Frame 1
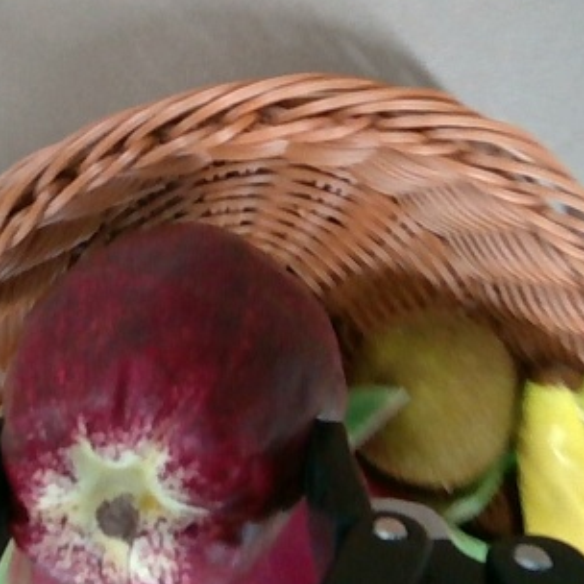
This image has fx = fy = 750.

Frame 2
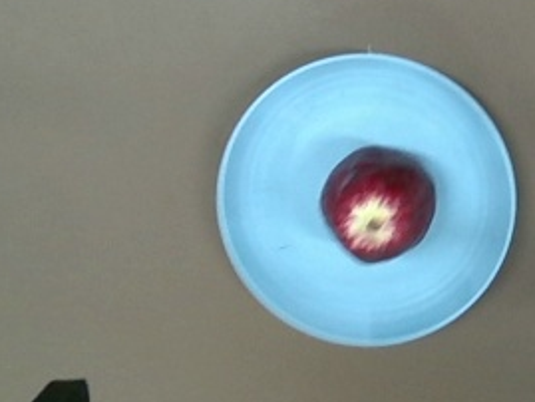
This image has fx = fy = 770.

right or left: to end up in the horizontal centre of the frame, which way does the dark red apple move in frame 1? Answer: right
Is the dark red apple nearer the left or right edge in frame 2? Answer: right
